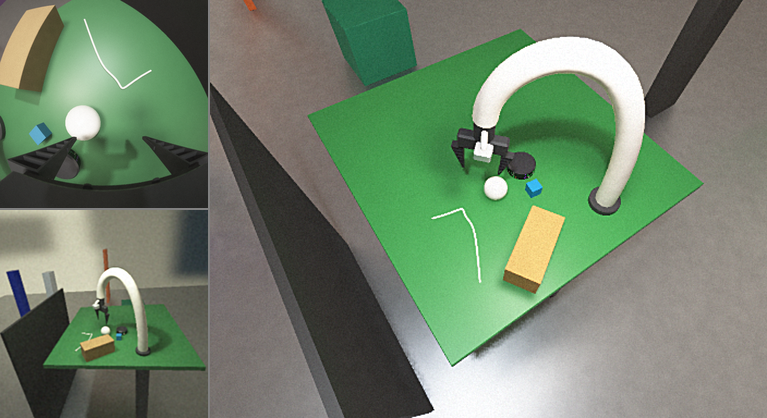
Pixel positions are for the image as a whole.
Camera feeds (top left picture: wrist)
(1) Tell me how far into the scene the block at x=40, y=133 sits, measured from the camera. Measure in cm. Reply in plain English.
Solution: The block at x=40, y=133 sits 18.3 centimeters from the camera.
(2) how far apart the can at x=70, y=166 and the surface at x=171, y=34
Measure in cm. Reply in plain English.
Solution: The distance of the can at x=70, y=166 from the surface at x=171, y=34 is about 62.4 centimeters.
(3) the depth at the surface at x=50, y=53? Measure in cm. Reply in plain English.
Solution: The surface at x=50, y=53 has a depth from the camera of 19.9 centimeters.
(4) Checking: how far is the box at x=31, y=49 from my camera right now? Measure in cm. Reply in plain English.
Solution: The z-distance from the camera to the box at x=31, y=49 is 13.0 centimeters.
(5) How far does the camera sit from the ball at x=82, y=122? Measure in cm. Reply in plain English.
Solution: The ball at x=82, y=122 is at a depth of 15.5 centimeters.
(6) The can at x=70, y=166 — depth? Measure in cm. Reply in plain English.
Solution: From where the picture was taken, the can at x=70, y=166 is about 18.7 centimeters away.
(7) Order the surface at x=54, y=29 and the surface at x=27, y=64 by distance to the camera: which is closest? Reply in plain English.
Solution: Checking the surface at x=54, y=29 against the surface at x=27, y=64, the one with less depth is the surface at x=27, y=64.
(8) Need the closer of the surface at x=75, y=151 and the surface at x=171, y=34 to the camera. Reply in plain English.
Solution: Of the two, the surface at x=75, y=151 and the surface at x=171, y=34, the one nearest the camera is the surface at x=75, y=151.
